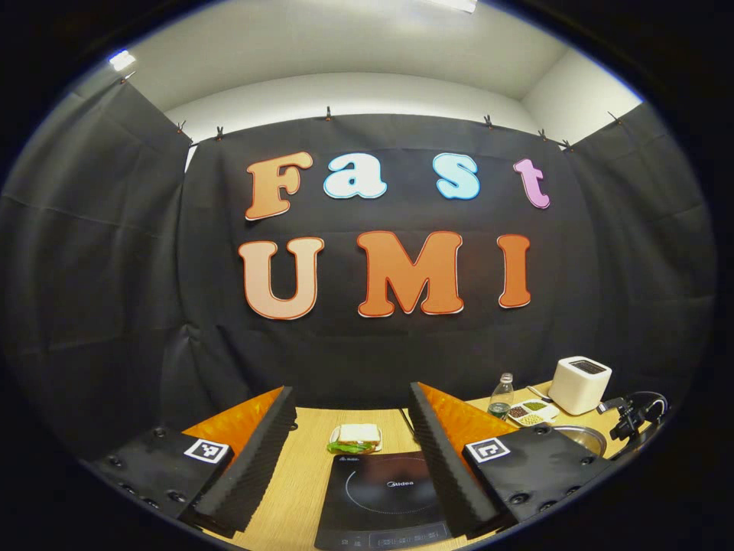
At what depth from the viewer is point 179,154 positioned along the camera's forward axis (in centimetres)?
90.6

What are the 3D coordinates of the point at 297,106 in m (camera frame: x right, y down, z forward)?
(-0.523, -1.567, 1.481)

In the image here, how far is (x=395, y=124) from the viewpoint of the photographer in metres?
1.049

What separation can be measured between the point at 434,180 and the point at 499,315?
2.222ft

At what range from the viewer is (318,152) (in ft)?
3.312

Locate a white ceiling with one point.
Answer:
(347, 46)

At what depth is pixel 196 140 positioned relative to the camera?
46.93 inches

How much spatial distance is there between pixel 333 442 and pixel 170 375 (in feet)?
2.067

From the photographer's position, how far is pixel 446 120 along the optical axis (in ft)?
3.464

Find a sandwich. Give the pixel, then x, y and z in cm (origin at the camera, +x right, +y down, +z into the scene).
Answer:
(356,438), at (-1.6, 48.4, 50.6)

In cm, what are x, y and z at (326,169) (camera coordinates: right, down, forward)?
(-16.9, -53.1, 97.6)

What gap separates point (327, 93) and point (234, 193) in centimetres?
145.5

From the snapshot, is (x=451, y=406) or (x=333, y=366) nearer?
(x=451, y=406)

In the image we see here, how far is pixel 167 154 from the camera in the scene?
2.651ft

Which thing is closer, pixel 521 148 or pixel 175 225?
pixel 175 225

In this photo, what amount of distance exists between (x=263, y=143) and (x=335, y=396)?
142.1 centimetres

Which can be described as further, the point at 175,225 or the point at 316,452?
the point at 175,225

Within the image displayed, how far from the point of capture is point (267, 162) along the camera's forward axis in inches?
39.41

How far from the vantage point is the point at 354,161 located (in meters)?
0.988
